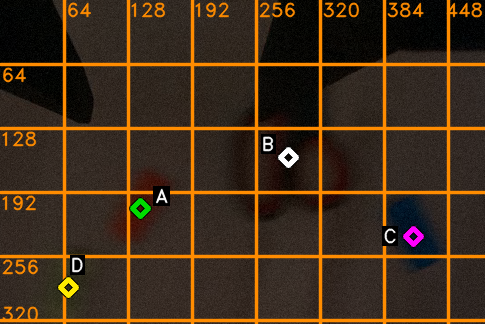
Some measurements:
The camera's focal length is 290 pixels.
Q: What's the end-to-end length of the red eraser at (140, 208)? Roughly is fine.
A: 5 cm.
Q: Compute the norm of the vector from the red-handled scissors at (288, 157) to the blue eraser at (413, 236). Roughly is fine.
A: 10 cm.
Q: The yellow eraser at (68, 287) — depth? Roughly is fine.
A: 19 cm.
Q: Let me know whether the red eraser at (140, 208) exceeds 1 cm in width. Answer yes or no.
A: Yes.
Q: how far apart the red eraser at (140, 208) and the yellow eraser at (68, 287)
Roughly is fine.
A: 7 cm.
